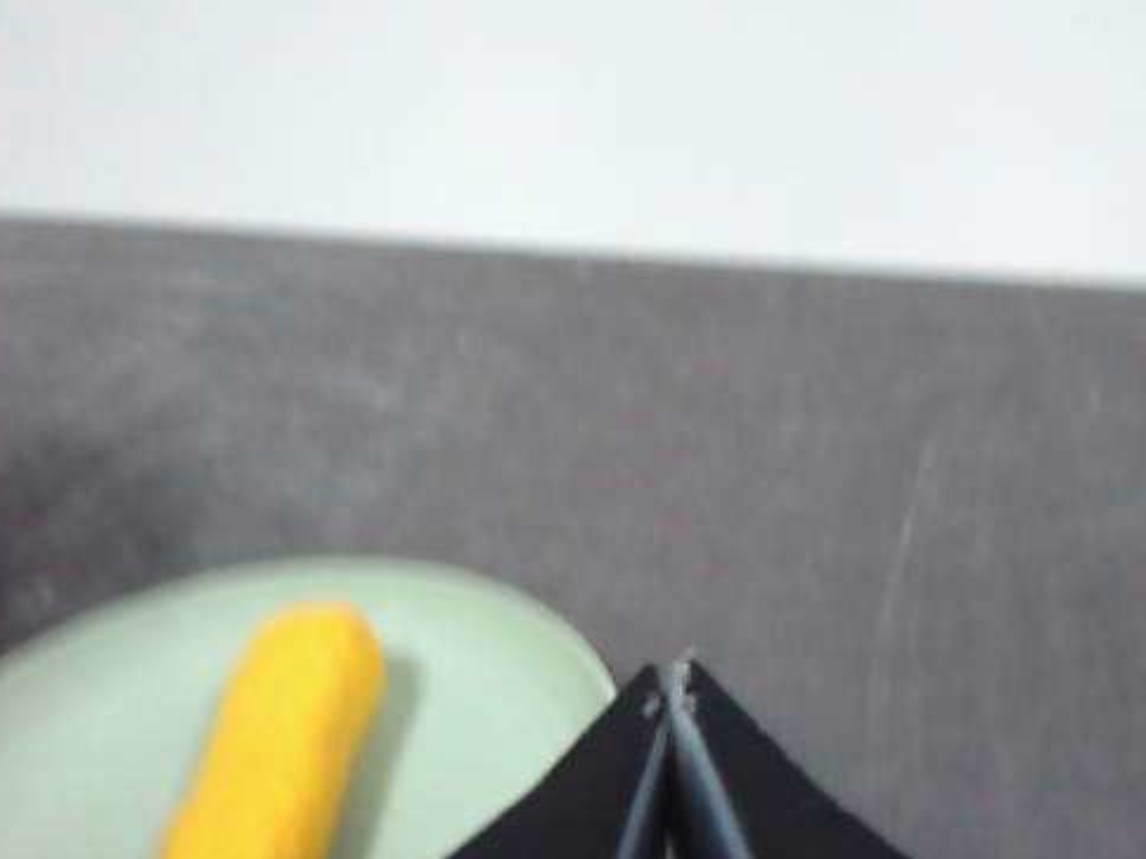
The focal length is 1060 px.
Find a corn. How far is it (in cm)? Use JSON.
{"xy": [273, 746], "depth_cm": 28.4}
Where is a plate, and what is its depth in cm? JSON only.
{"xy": [41, 796], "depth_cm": 31.0}
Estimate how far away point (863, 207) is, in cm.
75.5
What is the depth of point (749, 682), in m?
0.369
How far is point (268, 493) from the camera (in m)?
0.475
